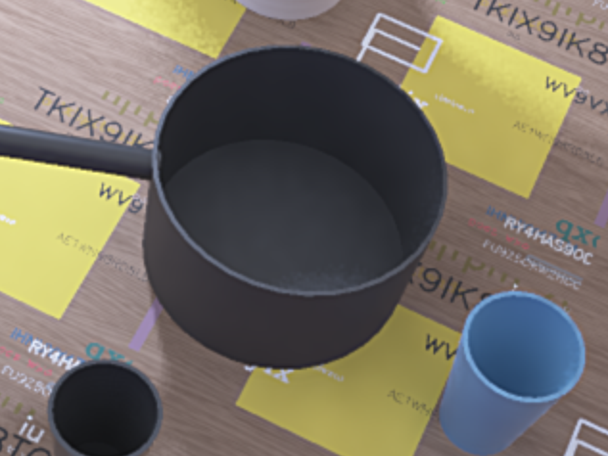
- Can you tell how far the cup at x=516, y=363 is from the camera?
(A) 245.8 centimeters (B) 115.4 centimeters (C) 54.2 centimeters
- B
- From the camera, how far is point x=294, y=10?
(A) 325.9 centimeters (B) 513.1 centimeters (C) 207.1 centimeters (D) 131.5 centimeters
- D
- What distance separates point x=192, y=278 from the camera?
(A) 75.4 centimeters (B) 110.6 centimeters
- B
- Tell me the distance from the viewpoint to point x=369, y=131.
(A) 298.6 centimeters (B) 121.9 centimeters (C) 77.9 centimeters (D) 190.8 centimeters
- B
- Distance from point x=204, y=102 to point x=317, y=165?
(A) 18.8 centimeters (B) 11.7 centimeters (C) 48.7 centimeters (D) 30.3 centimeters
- B
